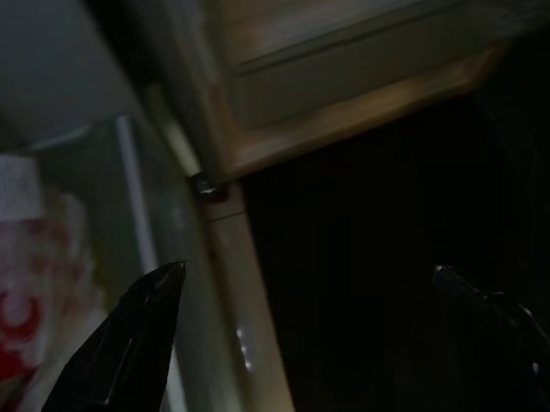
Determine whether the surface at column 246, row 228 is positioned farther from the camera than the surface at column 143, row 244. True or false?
True
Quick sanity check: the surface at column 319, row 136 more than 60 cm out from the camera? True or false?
True
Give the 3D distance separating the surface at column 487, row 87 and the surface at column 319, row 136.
37.5 cm
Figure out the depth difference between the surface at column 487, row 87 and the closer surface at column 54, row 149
34.5 cm
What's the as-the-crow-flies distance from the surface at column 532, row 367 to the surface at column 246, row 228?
71.4 cm
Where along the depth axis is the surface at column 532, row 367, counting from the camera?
7.1 cm
